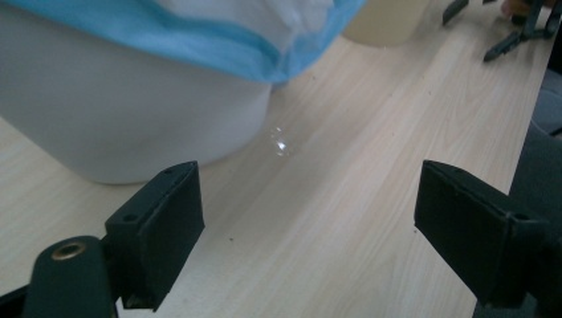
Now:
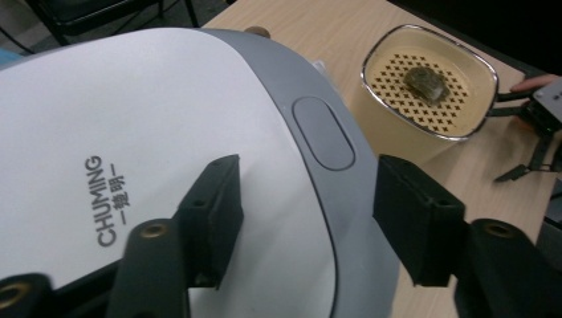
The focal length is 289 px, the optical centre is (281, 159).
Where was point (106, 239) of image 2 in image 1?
out of view
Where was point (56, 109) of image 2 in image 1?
out of view
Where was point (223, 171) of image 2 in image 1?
on the gripper
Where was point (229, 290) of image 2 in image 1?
out of view
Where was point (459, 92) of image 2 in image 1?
out of view
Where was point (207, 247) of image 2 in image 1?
on the gripper
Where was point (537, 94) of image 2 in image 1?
out of view
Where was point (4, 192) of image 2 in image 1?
out of view
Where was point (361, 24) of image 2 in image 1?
out of view
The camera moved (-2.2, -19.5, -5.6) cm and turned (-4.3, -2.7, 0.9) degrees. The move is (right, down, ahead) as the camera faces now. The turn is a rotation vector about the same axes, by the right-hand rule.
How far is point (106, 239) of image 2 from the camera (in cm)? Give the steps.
Match in image 1: out of view, so can't triangulate
Depth by eye: about 8.4 cm
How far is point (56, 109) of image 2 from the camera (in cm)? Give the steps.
Match in image 1: out of view, so can't triangulate
Depth by eye: about 10.4 cm
